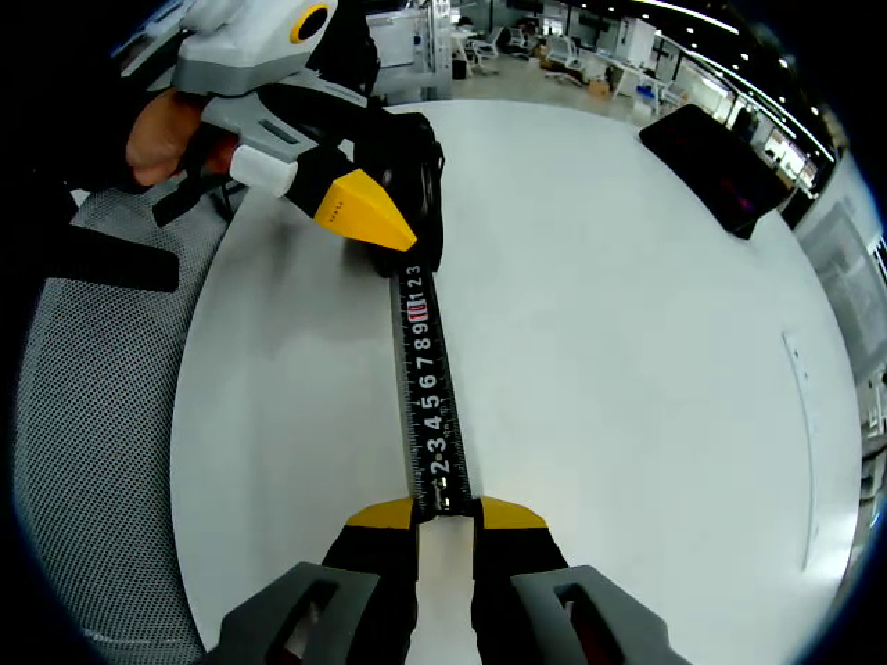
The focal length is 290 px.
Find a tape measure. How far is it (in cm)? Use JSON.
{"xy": [433, 435], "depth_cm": 11.8}
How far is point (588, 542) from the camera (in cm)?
11.4
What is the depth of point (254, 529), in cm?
11.8
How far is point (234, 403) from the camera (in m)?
0.15
